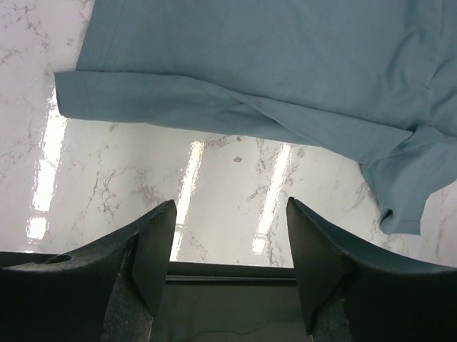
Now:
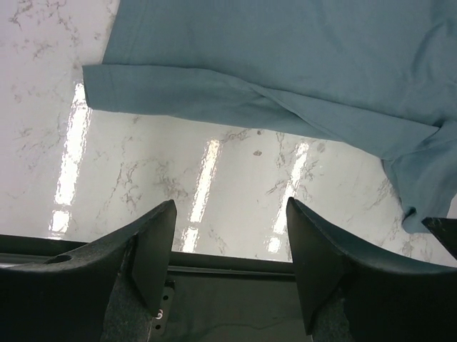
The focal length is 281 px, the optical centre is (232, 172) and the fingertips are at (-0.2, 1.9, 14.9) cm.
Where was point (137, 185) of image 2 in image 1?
[115, 194]
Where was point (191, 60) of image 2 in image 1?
[168, 67]
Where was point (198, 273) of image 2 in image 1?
[180, 281]
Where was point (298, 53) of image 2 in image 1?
[276, 59]
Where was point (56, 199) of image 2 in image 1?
[29, 211]
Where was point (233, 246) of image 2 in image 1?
[214, 253]
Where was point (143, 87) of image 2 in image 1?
[119, 94]
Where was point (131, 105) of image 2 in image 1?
[107, 112]
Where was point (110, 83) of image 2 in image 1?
[84, 90]
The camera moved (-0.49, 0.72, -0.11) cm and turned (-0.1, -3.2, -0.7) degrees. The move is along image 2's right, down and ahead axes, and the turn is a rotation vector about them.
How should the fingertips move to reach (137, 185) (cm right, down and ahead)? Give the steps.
In image 1: (115, 194)
Lens distortion: small
With the camera's turn undone = (115, 194) rotated by (0.1, 3.2, 0.7) degrees = (133, 192)
Disparity in y = 192 - 185 = 7 px, too small to triangulate
Depth by eye ~ 30.2 cm
Right of the camera = (x - centre x) * depth / focal length = (137 - 232) * 30.2 / 281 = -10.2 cm
Down from the camera = (y - centre y) * depth / focal length = (185 - 172) * 30.2 / 281 = 1.4 cm
Offset = (right, down, depth) - fingertips = (-10.2, 1.4, 30.2) - (-0.2, 1.9, 14.9) = (-10.0, -0.5, 15.3) cm
Between the fingers? no
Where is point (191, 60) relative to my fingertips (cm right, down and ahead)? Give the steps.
In image 1: (168, 67)
Lens distortion: small
With the camera's turn undone = (168, 67) rotated by (0.1, 3.2, 0.7) degrees = (186, 67)
Disparity in y = 67 - 60 = 7 px, too small to triangulate
Depth by eye ~ 29.2 cm
Right of the camera = (x - centre x) * depth / focal length = (191 - 232) * 29.2 / 281 = -4.3 cm
Down from the camera = (y - centre y) * depth / focal length = (60 - 172) * 29.2 / 281 = -11.6 cm
Offset = (right, down, depth) - fingertips = (-4.3, -11.6, 29.2) - (-0.2, 1.9, 14.9) = (-4.1, -13.5, 14.3) cm
Between the fingers? no
